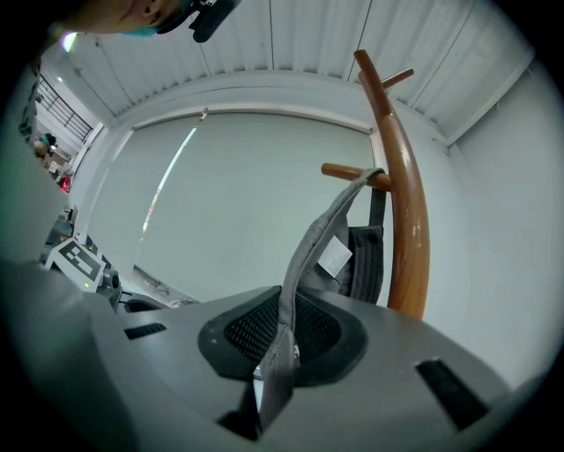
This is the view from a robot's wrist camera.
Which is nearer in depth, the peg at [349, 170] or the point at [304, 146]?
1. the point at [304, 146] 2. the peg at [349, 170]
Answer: 2. the peg at [349, 170]
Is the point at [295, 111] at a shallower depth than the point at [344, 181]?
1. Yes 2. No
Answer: 2. No
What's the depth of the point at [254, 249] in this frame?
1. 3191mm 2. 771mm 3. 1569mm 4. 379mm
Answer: 2. 771mm
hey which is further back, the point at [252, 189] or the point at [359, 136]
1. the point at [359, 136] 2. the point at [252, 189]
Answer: 1. the point at [359, 136]
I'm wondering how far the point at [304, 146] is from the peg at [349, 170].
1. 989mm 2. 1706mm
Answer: 1. 989mm
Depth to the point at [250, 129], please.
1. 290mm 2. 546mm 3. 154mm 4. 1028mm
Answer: 4. 1028mm
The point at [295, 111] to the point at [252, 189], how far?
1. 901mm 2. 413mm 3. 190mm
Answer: 1. 901mm
